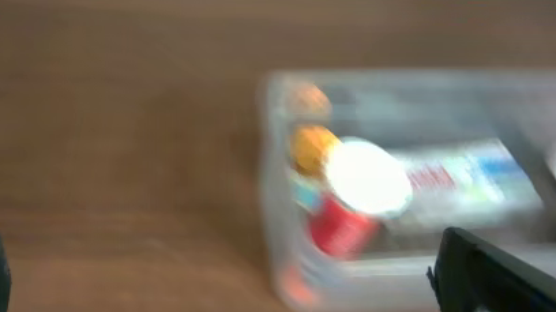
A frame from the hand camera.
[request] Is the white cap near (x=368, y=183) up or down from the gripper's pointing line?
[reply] Down
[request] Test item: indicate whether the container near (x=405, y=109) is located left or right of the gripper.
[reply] Right
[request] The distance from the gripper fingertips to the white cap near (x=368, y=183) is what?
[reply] 12.0 centimetres
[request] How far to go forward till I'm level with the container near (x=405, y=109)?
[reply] 21.4 centimetres
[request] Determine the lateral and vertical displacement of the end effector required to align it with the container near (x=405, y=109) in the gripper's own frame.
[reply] Right 13.1 centimetres and down 7.7 centimetres
